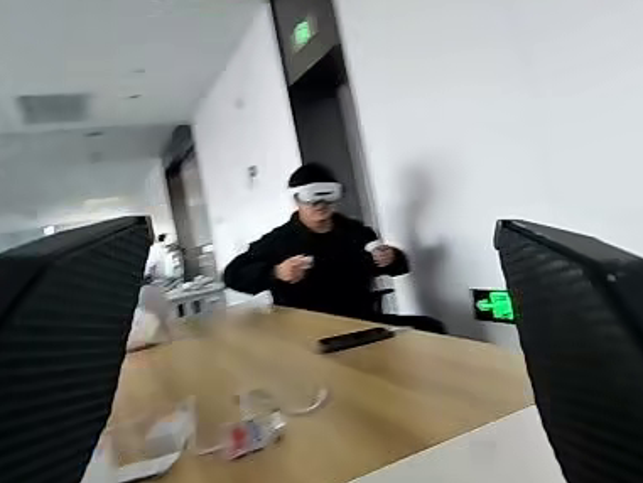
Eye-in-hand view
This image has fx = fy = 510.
Prompt: Is the surface at (71, 303) farther from the camera than the surface at (140, 233)? (yes/no)
Response: no

Prompt: Is the surface at (240, 480) farther from the camera than the surface at (586, 272)? (yes/no)
Response: yes

Prompt: Is the surface at (103, 282) farther from the camera than the surface at (319, 369)? (yes/no)
Response: no

Prompt: Guess how far the surface at (44, 286) is from the lens.
Response: roughly 6.8 cm

Prompt: Could you tell me how far apart the surface at (44, 286) and the surface at (240, 480) really are?
Response: roughly 57.8 cm

